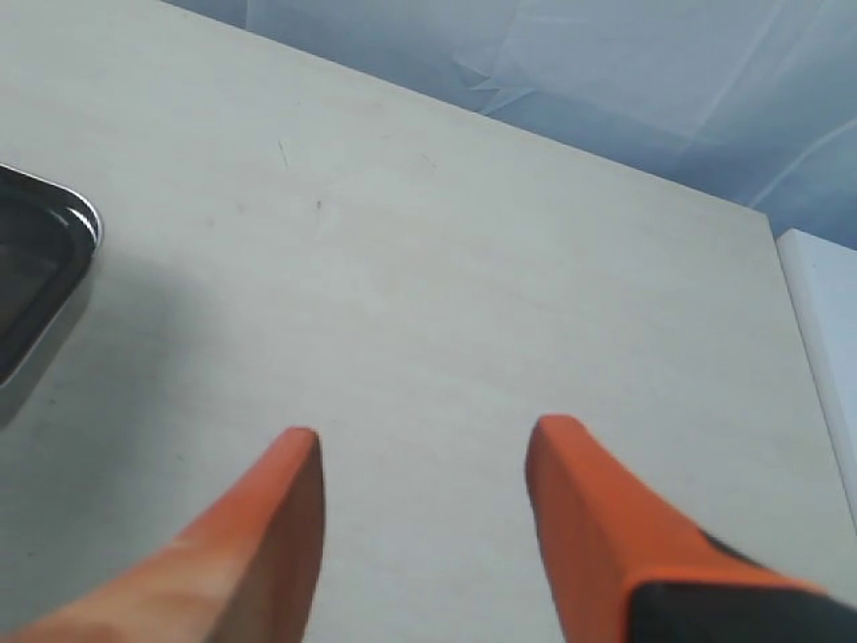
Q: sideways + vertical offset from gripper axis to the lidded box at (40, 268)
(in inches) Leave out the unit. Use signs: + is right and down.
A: -9.3, 2.2
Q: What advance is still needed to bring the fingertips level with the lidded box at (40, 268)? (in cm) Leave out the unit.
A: 29.3
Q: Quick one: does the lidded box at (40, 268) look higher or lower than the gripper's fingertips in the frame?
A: higher
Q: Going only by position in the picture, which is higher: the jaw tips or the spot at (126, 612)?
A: the jaw tips
